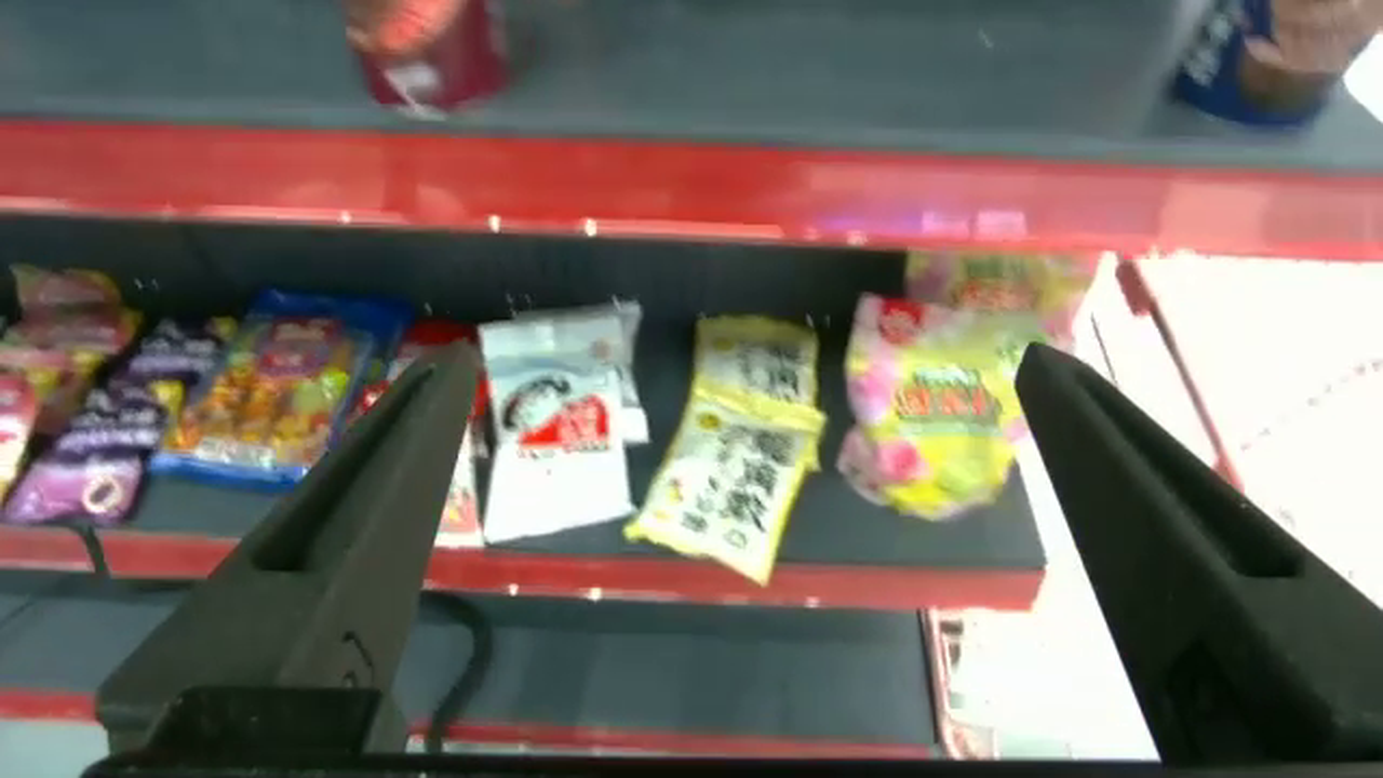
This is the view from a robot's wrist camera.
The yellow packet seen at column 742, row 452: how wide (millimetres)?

123 millimetres

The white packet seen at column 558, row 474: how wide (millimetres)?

117 millimetres

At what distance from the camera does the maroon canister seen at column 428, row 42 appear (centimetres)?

29.1 centimetres

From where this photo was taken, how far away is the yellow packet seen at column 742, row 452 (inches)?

26.9 inches

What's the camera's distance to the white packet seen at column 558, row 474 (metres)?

0.662 metres

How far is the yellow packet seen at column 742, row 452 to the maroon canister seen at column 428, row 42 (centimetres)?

46.8 centimetres

